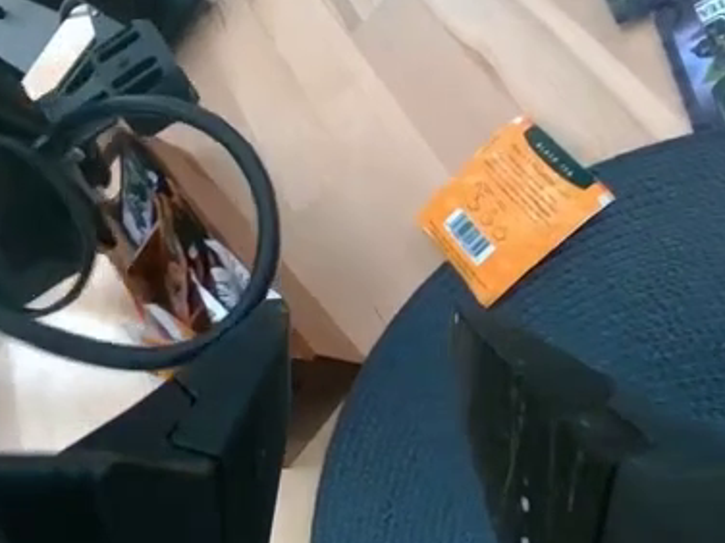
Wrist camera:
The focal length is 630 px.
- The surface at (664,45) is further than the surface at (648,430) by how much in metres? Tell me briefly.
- Approximately 0.217 m.
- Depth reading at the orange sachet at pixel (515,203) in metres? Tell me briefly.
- It's roughly 0.302 m from the lens.
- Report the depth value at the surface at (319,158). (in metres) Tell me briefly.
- Maybe 0.393 m.
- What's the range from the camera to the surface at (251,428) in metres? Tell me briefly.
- Approximately 0.075 m.
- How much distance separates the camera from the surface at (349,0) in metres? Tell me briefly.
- Estimated at 0.409 m.
